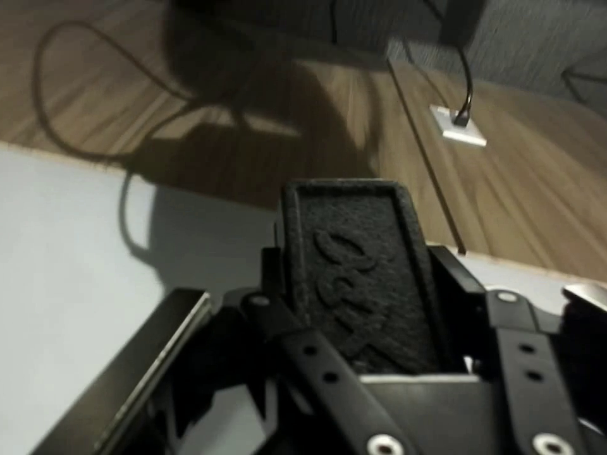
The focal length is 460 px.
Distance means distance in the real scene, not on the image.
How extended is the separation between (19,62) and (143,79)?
0.19 meters

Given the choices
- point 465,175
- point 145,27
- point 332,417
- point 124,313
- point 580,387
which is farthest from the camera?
point 145,27

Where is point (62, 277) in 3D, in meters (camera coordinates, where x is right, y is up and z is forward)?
(-0.208, -0.043, 0.389)

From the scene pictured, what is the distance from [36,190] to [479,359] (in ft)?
1.58

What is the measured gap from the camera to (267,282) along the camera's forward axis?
0.14 metres

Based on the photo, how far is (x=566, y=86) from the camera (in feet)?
4.23

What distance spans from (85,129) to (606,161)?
0.90 meters

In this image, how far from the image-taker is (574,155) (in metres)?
0.89

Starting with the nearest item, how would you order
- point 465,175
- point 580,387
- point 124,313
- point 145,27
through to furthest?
point 580,387 → point 124,313 → point 465,175 → point 145,27

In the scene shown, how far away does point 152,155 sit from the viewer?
572 millimetres

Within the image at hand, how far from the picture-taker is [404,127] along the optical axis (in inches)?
32.62

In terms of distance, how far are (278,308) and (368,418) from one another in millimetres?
48

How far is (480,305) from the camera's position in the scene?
12.9 centimetres

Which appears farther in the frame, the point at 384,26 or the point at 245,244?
the point at 384,26

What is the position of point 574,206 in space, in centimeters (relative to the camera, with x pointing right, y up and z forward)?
(39.4, 3.0, 70.3)

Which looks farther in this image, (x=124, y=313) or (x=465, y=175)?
(x=465, y=175)

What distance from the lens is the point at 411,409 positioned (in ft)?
0.29

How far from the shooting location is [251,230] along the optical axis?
1.623 feet

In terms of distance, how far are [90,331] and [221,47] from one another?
81.1cm

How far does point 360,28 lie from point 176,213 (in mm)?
953

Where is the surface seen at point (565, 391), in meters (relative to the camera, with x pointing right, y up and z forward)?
(0.047, -0.030, 0.087)

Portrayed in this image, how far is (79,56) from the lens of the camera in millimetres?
788

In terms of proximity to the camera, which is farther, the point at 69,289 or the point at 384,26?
the point at 384,26
